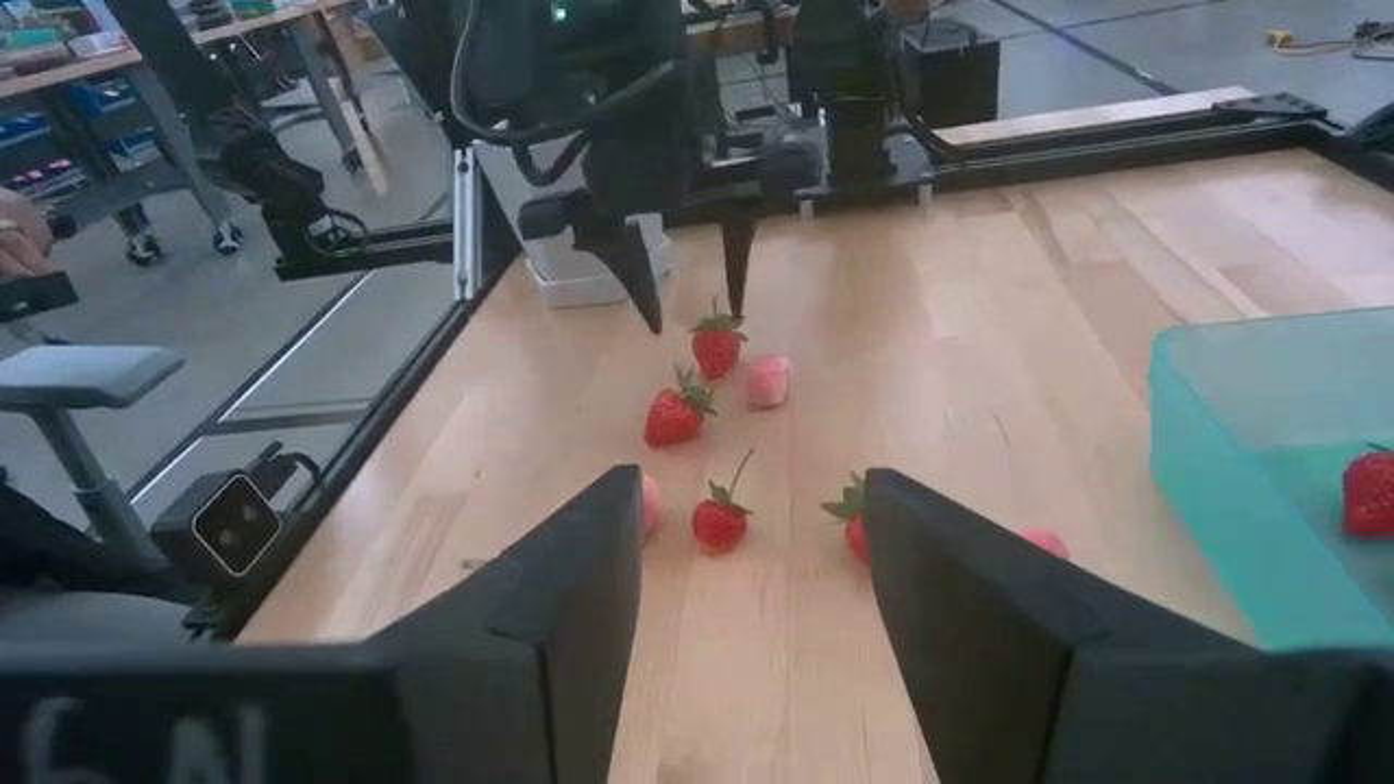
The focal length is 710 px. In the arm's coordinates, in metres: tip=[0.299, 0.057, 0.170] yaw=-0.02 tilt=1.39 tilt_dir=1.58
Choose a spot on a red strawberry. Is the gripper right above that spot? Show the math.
Red strawberry: pixel (680, 406)
Where the gripper would land: below the picture
Offset right in the picture ≈ -0.048 m
Offset up in the picture ≈ 0.268 m
Picture right, in the arm's axes = (cos(yaw), sin(yaw)) = (cos(-0.02), sin(-0.02)) = (1.000, -0.020)
Picture up, in the arm's axes = (-sin(yaw), cos(yaw)) = (0.020, 1.000)
Move = offset right × picture right + offset up × picture up = -0.048 × (1.000, -0.020) + 0.268 × (0.020, 1.000) = (-0.043, 0.269) m
Goal = tip + move = (0.299, 0.057) + (-0.043, 0.269) = (0.256, 0.326) m
Distance to move = √((-0.043)² + 0.269²) = 0.272 m
Lined up (within 0.02 m)? 0.272 ≥ 0.02, so no
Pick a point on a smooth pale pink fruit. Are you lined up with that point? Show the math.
Smooth pale pink fruit: pixel (772, 369)
Where the gripper would land: below the picture
Offset right in the picture ≈ 0.008 m
Offset up in the picture ≈ 0.292 m
Picture right, in the arm's axes = (cos(yaw), sin(yaw)) = (cos(-0.02), sin(-0.02)) = (1.000, -0.020)
Picture up, in the arm's axes = (-sin(yaw), cos(yaw)) = (0.020, 1.000)
Move = offset right × picture right + offset up × picture up = 0.008 × (1.000, -0.020) + 0.292 × (0.020, 1.000) = (0.014, 0.292) m
Goal = tip + move = (0.299, 0.057) + (0.014, 0.292) = (0.313, 0.349) m
Distance to move = √(0.014² + 0.292²) = 0.292 m
Lined up (within 0.02 m)? 0.292 ≥ 0.02, so no
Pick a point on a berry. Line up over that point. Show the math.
Berry: pixel (719, 515)
Where the gripper would land: below the picture
Offset right in the picture ≈ -0.030 m
Offset up in the picture ≈ 0.181 m
Picture right, in the arm's axes = (cos(yaw), sin(yaw)) = (cos(-0.02), sin(-0.02)) = (1.000, -0.020)
Picture up, in the arm's axes = (-sin(yaw), cos(yaw)) = (0.020, 1.000)
Move = offset right × picture right + offset up × picture up = -0.030 × (1.000, -0.020) + 0.181 × (0.020, 1.000) = (-0.026, 0.182) m
Goal = tip + move = (0.299, 0.057) + (-0.026, 0.182) = (0.273, 0.239) m
Distance to move = √((-0.026)² + 0.182²) = 0.184 m
Lined up before moving (within 0.02 m)? 0.184 ≥ 0.02, so no
